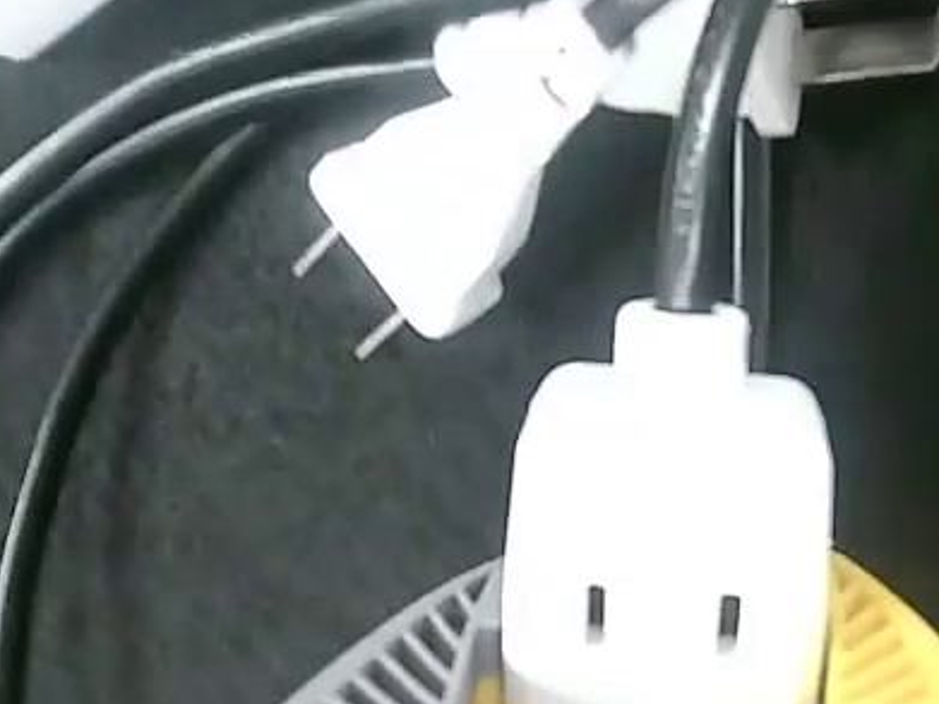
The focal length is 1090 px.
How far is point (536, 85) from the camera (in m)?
0.111
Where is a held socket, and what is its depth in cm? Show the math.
Location: (671, 561)
Endpoints: (502, 575), (825, 604)
Span in the image = sqrt((825 - 502)^2 + (604 - 575)^2) = 324 px
Real span ≈ 3.1 cm
Depth = focal length * real span / span in the image = 1090 * 3.1 / 324 = 10.4 cm
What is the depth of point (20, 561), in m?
0.144
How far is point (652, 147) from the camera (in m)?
0.133
